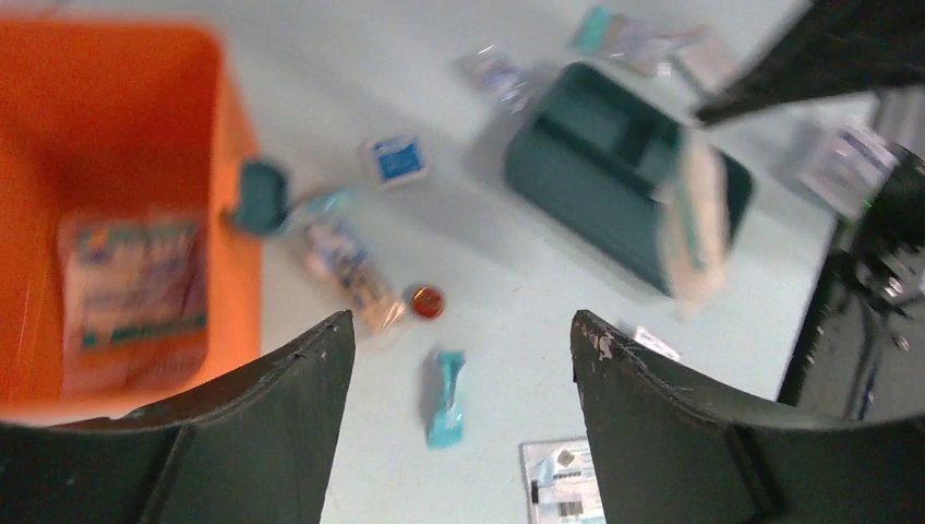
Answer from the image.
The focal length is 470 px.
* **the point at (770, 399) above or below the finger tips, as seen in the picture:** Below.
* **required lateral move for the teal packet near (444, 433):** Left.
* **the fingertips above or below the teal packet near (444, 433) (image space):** Above.
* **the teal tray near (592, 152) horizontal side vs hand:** Right.
